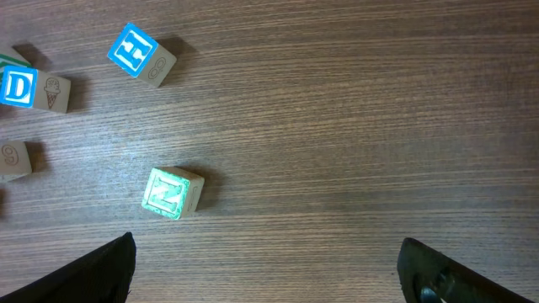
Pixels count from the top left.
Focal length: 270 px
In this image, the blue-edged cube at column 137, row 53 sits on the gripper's left.
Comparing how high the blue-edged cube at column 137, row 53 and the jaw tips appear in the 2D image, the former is higher.
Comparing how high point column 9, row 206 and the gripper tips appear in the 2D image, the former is higher.
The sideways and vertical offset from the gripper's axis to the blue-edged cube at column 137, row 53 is 92 mm left and 54 mm up.
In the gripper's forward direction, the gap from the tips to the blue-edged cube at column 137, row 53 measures 131 mm.
